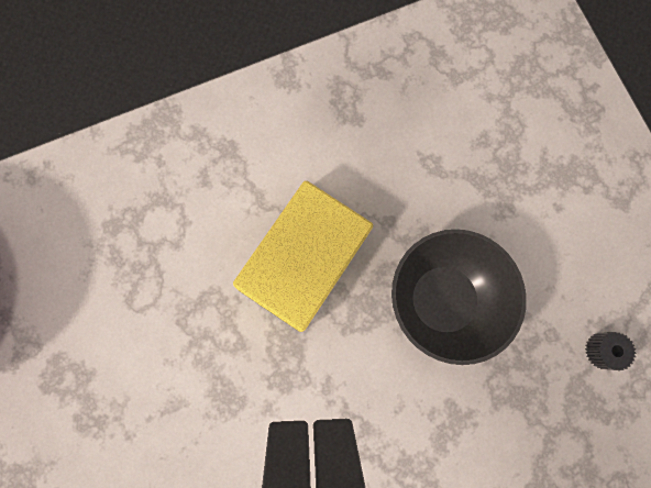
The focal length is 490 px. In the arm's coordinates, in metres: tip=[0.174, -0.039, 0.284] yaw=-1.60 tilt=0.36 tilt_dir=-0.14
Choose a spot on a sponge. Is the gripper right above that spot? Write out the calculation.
Sponge: pixel (302, 256)
Where the gripper would land: (292, 373)
Offset right in the picture: about 0.010 m
Offset up in the picture: about 0.084 m
Picture right, in the arm's axes = (cos(yaw), sin(yaw)) = (cos(-1.60), sin(-1.60)) = (-0.029, -1.000)
Picture up, in the arm's axes = (-sin(yaw), cos(yaw)) = (1.000, -0.029)
Move = offset right * picture right + offset up * picture up = 0.010 * (-0.029, -1.000) + 0.084 * (1.000, -0.029) = (0.084, -0.012) m
Target = tip + move = (0.174, -0.039) + (0.084, -0.012) = (0.258, -0.051) m
Length of the move = sqrt(0.084^2 + (-0.012)^2) = 0.085 m
Lined up (within 0.02 m)? 0.085 >= 0.02, so no
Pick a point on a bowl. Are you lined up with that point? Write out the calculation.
Bowl: pixel (459, 297)
Where the gripper would land: (292, 373)
Offset right in the picture: about 0.130 m
Offset up in the picture: about 0.053 m
Picture right, in the arm's axes = (cos(yaw), sin(yaw)) = (cos(-1.60), sin(-1.60)) = (-0.029, -1.000)
Picture up, in the arm's axes = (-sin(yaw), cos(yaw)) = (1.000, -0.029)
Move = offset right * picture right + offset up * picture up = 0.130 * (-0.029, -1.000) + 0.053 * (1.000, -0.029) = (0.049, -0.132) m
Target = tip + move = (0.174, -0.039) + (0.049, -0.132) = (0.223, -0.171) m
Length of the move = sqrt(0.049^2 + (-0.132)^2) = 0.141 m
Lined up (within 0.02 m)? 0.141 >= 0.02, so no
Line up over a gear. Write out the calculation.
Gear: pixel (610, 351)
Where the gripper would land: (292, 373)
Offset right in the picture: about 0.235 m
Offset up in the picture: about 0.008 m
Picture right, in the arm's axes = (cos(yaw), sin(yaw)) = (cos(-1.60), sin(-1.60)) = (-0.029, -1.000)
Picture up, in the arm's axes = (-sin(yaw), cos(yaw)) = (1.000, -0.029)
Move = offset right * picture right + offset up * picture up = 0.235 * (-0.029, -1.000) + 0.008 * (1.000, -0.029) = (0.001, -0.235) m
Target = tip + move = (0.174, -0.039) + (0.001, -0.235) = (0.175, -0.274) m
Length of the move = sqrt(0.001^2 + (-0.235)^2) = 0.235 m
Already lined up (within 0.02 m)? 0.235 >= 0.02, so no
